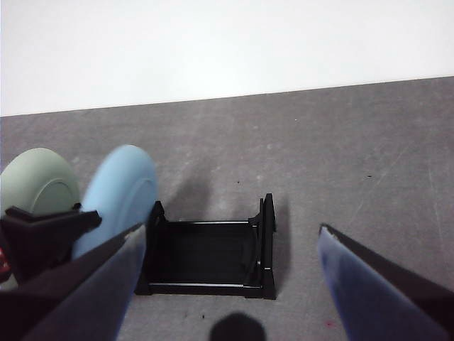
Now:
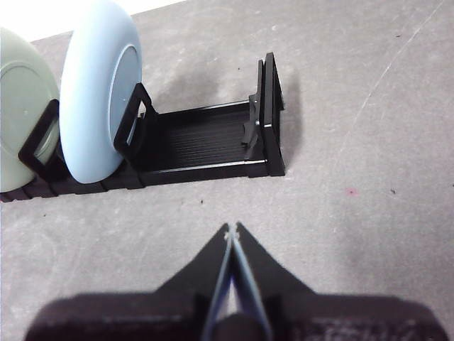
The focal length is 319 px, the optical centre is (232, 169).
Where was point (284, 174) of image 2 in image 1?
[275, 298]
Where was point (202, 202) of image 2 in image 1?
[203, 317]
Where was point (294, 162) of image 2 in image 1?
[284, 287]
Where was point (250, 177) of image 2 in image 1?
[246, 298]
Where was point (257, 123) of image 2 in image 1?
[258, 262]
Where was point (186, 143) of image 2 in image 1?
[191, 254]
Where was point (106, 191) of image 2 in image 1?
hidden
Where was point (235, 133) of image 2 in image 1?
[235, 250]
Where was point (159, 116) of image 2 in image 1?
[169, 224]
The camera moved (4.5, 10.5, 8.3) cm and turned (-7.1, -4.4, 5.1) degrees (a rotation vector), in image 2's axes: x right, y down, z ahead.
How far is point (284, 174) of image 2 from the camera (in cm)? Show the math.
Same point in image 1: (275, 298)
Lens distortion: small
Without the rotation = (275, 298) rotated by (7.1, 4.4, -5.1) degrees = (307, 250)
Shift in y = 250 - 174 = 76 px
Pixels from centre = 250 - 169 = 81 px
Depth = (focal length * move down - pixels from centre * move ahead) / shift = (319 * 10.5 - 81 * 8.3) / 76 = (3349.5 - 672.3) / 76 = 2677.2 / 76 = 35.2 cm
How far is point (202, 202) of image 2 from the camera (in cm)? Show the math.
Same point in image 1: (203, 317)
Lens distortion: small
Without the rotation = (203, 317) rotated by (7.1, 4.4, -5.1) degrees = (239, 272)
Shift in y = 272 - 202 = 70 px
Pixels from centre = 272 - 169 = 103 px
Depth = (focal length * move down - pixels from centre * move ahead) / shift = (319 * 10.5 - 103 * 8.3) / 70 = (3349.5 - 854.9) / 70 = 2494.6 / 70 = 35.6 cm
